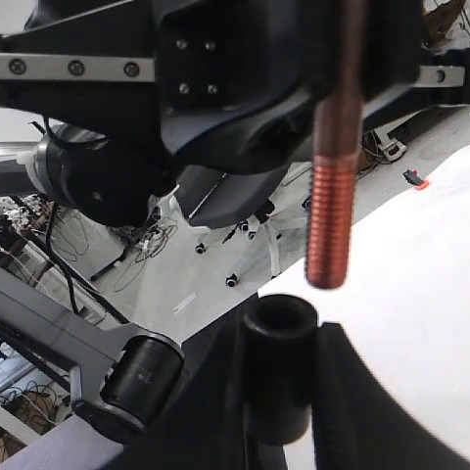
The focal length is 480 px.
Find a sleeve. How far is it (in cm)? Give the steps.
Pixel: (278, 367)
Endpoints: (278, 446), (281, 294)
Span in pixels = √((281 - 278)² + (446 - 294)²) = 152 px
Actual span ≈ 3.5 cm
Distance = focal length · actual span / span in pixels = 480 · 3.5 / 152 = 11.1 cm
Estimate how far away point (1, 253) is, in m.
2.37
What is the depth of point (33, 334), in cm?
47.9
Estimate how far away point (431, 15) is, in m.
2.66
